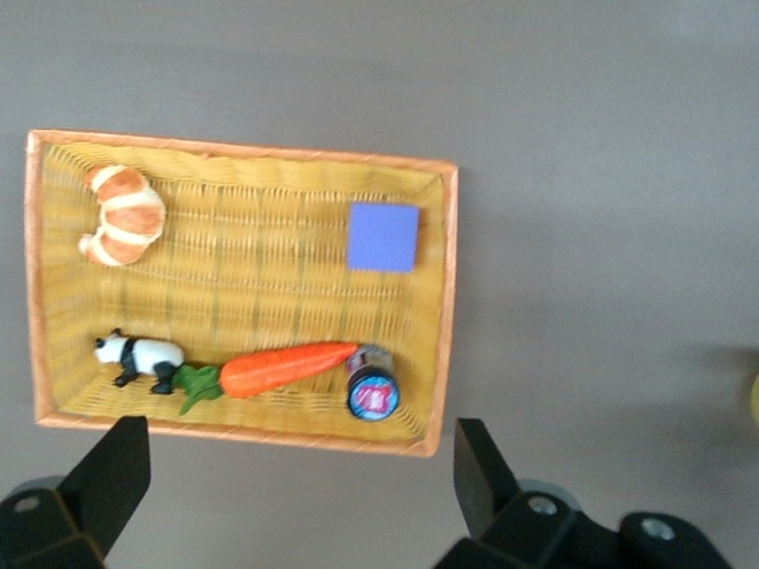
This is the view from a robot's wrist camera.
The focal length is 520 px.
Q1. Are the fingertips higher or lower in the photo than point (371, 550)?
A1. The fingertips are higher in the photo.

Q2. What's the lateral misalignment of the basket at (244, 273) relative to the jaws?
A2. 8.5 cm to the left, approximately.

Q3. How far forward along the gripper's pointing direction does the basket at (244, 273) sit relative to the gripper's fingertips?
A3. 38.7 cm ahead.

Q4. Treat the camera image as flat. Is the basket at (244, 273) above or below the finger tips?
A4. The basket at (244, 273) appears above the finger tips in the camera image.

